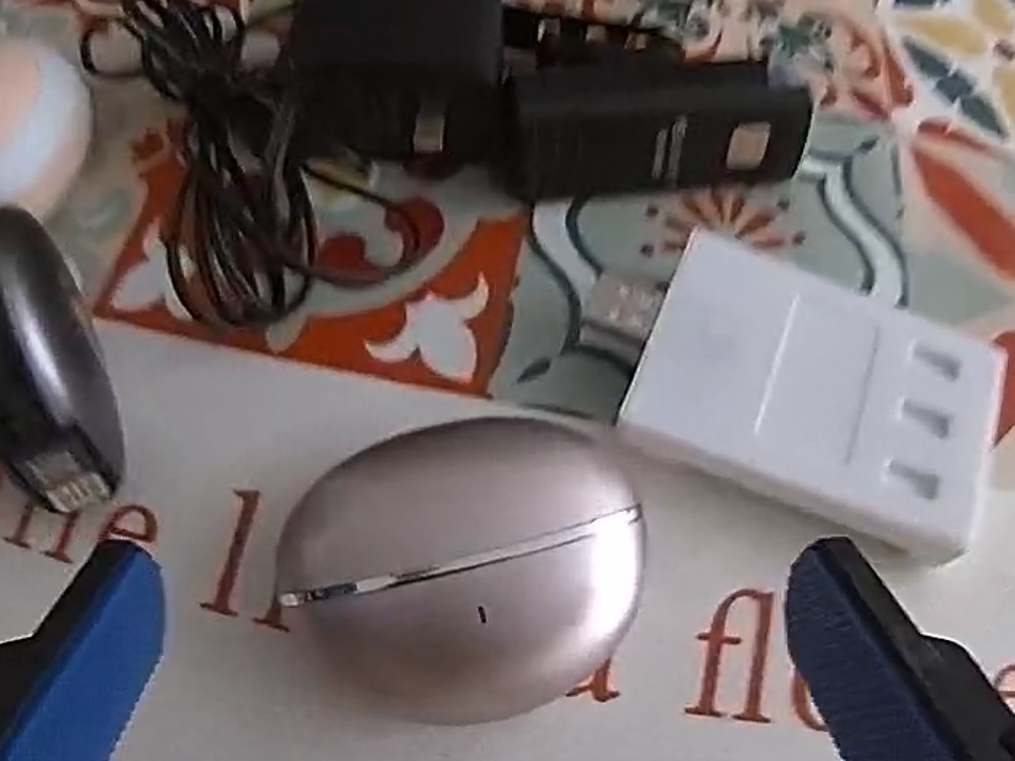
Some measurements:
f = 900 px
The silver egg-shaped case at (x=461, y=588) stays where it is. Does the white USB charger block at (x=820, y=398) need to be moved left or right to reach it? Left
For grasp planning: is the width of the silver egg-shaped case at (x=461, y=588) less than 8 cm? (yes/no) Yes
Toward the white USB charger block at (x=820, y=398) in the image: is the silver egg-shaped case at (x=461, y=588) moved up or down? Up
